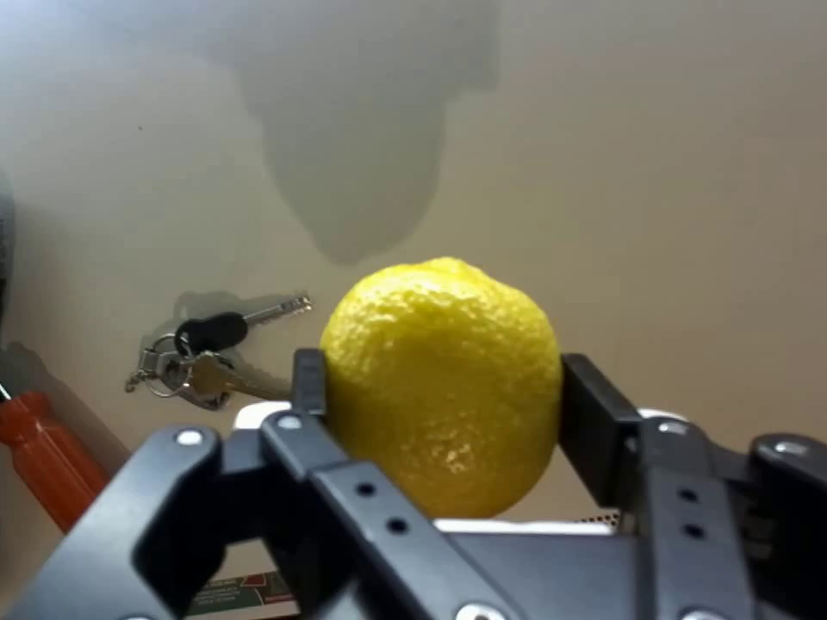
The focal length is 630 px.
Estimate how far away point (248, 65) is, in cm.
27.0
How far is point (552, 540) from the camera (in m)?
0.094
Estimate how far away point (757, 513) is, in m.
0.115
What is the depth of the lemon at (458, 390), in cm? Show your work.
True size ~ 6.4 cm
Edge pixels: (341, 300), (549, 460)
Size in the image = sqrt((549 - 341)**2 + (460 - 300)**2) = 262 px
Distance = focal length * true size / size in the image = 630 * 6.4 / 262 = 15.4 cm
